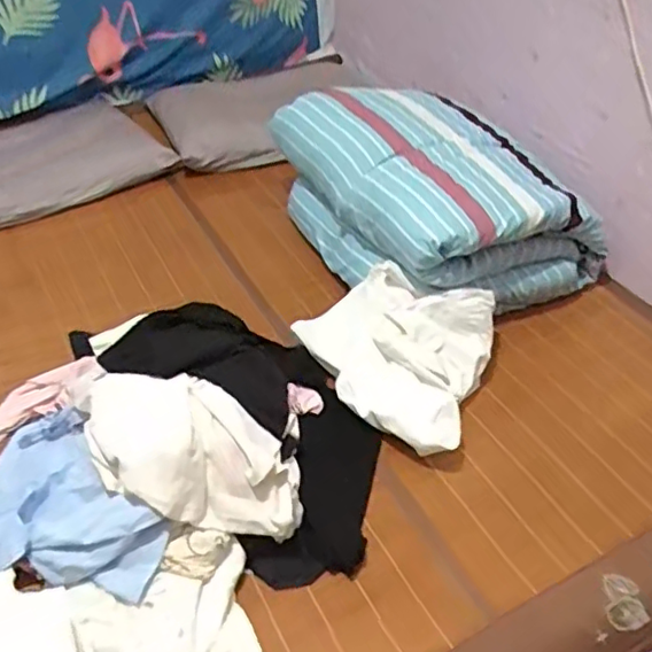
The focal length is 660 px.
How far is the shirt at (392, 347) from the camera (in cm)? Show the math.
Opposite edges: (292, 323), (476, 388)
True span ≈ 35.9 cm
Apparent span = √((476 − 292)² + (388 − 323)²) = 195 px
Distance from the camera = focal length × true span / apparent span = 660 × 35.9 / 195 = 121.5 cm
